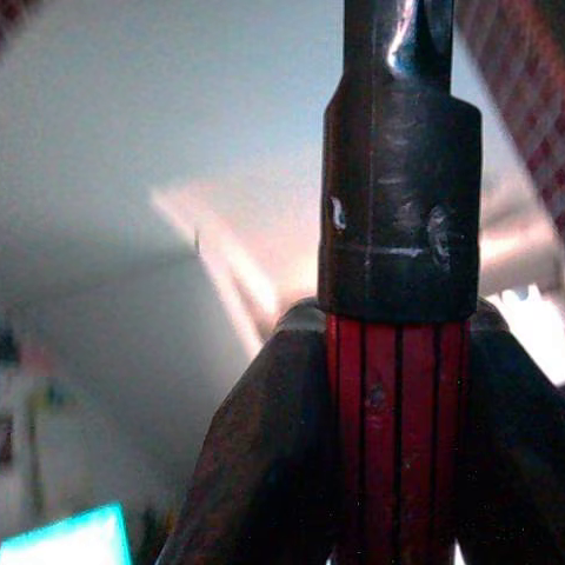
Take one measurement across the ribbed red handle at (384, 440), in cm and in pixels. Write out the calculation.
True size ≈ 1.6 cm
Edges: (340, 440), (457, 440)
Apparent size = 457 − 340 = 117 px
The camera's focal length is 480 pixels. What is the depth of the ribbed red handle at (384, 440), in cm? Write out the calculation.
Distance = focal length × true size / apparent size = 480 × 1.6 / 117 = 6.6 cm
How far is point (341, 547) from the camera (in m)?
0.070
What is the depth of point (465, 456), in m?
0.065
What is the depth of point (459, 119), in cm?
6.1
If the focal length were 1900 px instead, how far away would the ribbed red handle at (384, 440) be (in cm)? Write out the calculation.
Distance = focal length × true size / apparent size = 1900 × 1.6 / 117 = 26.0 cm
